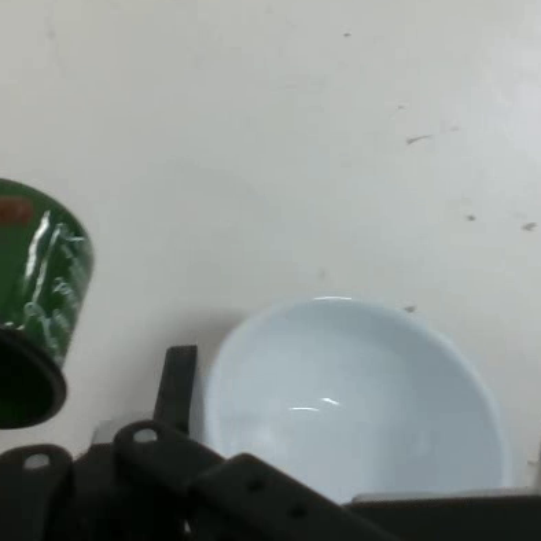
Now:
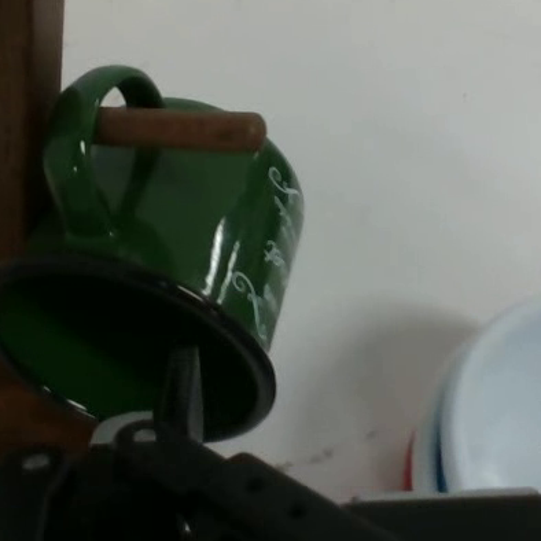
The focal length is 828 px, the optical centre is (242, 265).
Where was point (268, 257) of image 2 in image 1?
[55, 289]
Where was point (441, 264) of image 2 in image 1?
[237, 277]
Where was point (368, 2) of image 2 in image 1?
[176, 65]
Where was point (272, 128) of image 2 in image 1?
[95, 176]
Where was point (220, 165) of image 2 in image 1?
[17, 225]
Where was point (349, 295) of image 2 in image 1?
[162, 308]
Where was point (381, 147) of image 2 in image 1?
[187, 186]
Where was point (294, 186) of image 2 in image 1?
[81, 234]
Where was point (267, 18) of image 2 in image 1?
[89, 84]
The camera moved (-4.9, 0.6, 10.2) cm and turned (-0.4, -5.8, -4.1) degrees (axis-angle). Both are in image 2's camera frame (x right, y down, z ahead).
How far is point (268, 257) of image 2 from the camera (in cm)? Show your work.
Same point in image 1: (55, 289)
Lens distortion: small
With the camera's turn undone = (55, 289) rotated by (0.4, 5.8, 4.1) degrees = (140, 273)
Shift in x = 140 - 268 = -128 px
Pixels from centre = 140 - 242 = -102 px
Depth = (focal length * move right - pixels from centre * move ahead) / shift = (828 * (-4.9) - (-102) * 10.2) / (-128) = (-4057.2 - (-1040.4)) / (-128) = -3016.8 / (-128) = 23.6 cm
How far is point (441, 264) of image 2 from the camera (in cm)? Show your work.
Same point in image 1: (237, 277)
Lens distortion: small
With the camera's turn undone = (237, 277) rotated by (0.4, 5.8, 4.1) degrees = (320, 274)
Shift in x = 320 - 441 = -121 px
Pixels from centre = 320 - 242 = 78 px
Depth = (focal length * move right - pixels from centre * move ahead) / shift = (828 * (-4.9) - 78 * 10.2) / (-121) = (-4057.2 - 795.6) / (-121) = -4852.8 / (-121) = 40.1 cm
